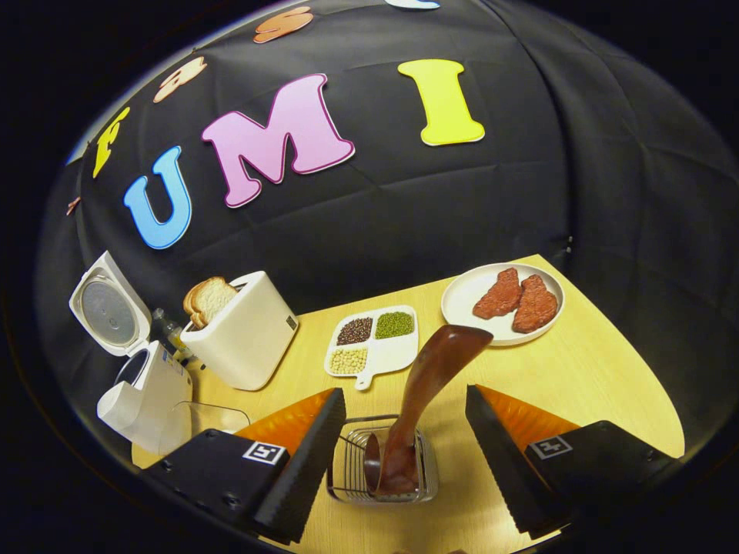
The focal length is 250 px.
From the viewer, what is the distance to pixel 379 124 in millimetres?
462

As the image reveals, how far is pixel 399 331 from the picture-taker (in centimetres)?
39.2

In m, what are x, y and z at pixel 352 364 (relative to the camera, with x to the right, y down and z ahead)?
(-0.029, 0.151, 0.357)

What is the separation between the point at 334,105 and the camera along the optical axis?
1.431ft

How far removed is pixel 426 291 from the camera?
48.4 centimetres

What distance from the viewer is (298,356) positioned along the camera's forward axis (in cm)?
43.8

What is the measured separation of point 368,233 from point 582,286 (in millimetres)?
690

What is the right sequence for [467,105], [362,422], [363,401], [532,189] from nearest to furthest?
1. [362,422]
2. [363,401]
3. [467,105]
4. [532,189]

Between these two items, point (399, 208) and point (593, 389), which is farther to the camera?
point (399, 208)

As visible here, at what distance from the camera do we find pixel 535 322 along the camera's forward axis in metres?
0.28

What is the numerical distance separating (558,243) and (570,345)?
0.53 metres

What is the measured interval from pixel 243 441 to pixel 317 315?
48.6 cm

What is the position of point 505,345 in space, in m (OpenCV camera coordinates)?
(0.174, 0.101, 0.276)

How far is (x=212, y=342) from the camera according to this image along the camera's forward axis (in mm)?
320

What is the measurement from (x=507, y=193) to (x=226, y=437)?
0.69 meters

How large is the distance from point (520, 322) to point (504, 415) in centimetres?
24.7

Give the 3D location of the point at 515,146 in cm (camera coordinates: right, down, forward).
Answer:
(35.4, -38.5, 46.5)

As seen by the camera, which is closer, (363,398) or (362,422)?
(362,422)

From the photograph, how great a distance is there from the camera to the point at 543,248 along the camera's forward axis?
0.60 meters

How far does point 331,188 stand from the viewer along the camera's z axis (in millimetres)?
537

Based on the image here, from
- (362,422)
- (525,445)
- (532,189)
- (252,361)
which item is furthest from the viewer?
(532,189)

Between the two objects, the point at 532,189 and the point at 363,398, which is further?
the point at 532,189

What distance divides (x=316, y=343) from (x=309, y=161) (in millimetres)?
450
